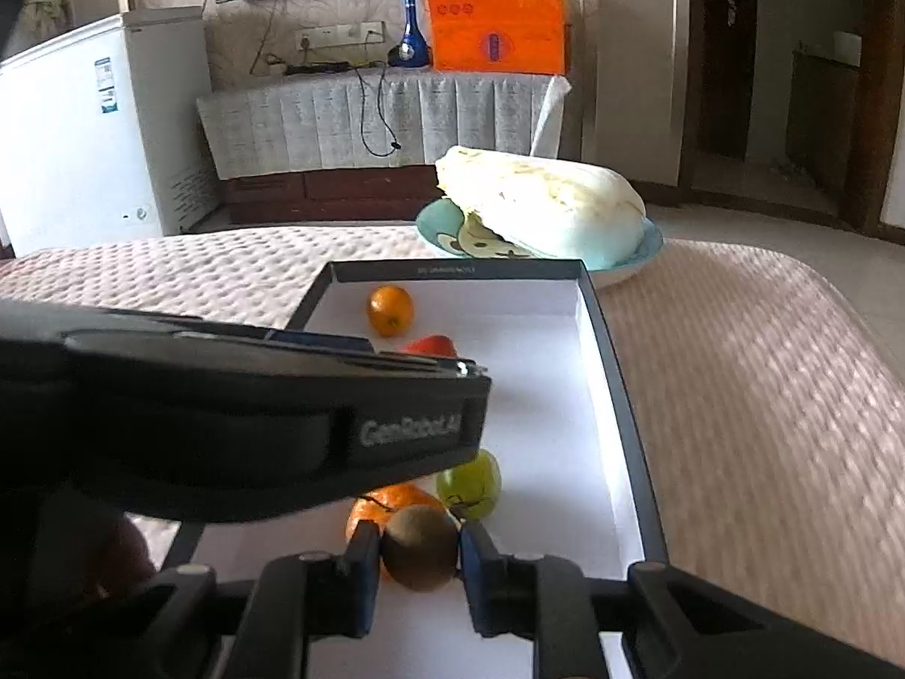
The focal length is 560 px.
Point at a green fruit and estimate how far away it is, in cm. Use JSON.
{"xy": [467, 489], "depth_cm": 22.6}
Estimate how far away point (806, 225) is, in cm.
191.9
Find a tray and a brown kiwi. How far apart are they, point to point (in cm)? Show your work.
Tray: pixel (559, 431), depth: about 28.5 cm
Brown kiwi: pixel (422, 536), depth: about 13.4 cm
Gap across the image: about 7.5 cm
Depth gap = 28.5 - 13.4 = 15.1 cm
Distance = sqrt(gap across the image^2 + depth gap^2) = sqrt(7.5^2 + 15.1^2) = 16.9 cm
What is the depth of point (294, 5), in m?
1.749
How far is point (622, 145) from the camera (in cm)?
185.7
